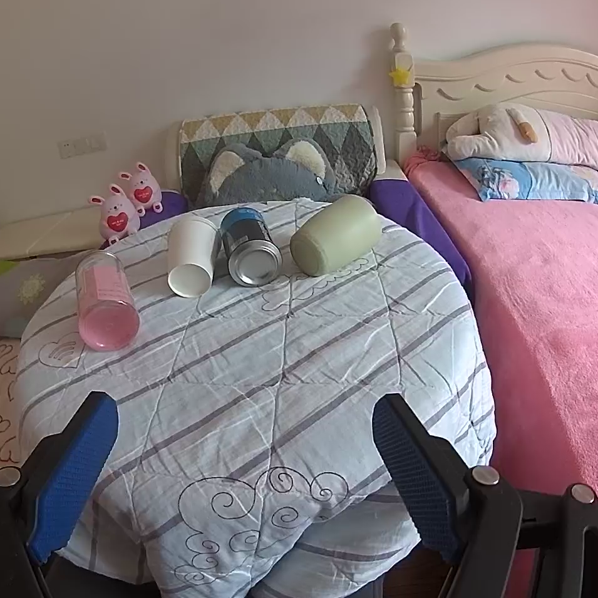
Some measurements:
> What is the depth value of the white paper cup? Use inches. Answer in JSON.
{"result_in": 18}
> For my lab report, what is the width of the white paper cup? Use inches. Answer in JSON.
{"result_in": 2}
> Depth reading at the grey plush cat? Use inches. Answer in JSON.
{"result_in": 44}
